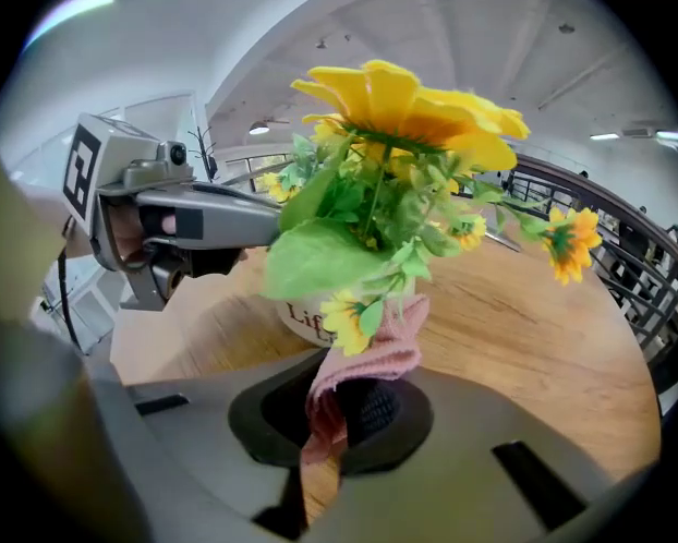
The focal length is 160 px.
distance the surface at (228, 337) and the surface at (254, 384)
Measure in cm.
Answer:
Somewhere around 11.5 cm.
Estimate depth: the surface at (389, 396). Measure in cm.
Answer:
It's roughly 6.2 cm from the lens.
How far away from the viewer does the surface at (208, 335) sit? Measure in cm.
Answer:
Its depth is about 14.7 cm.
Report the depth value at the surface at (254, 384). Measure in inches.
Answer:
Roughly 2.4 in from the viewpoint.
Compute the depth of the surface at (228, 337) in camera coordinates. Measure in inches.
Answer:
Looks like 5.7 in.
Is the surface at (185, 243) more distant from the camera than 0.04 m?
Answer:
Yep
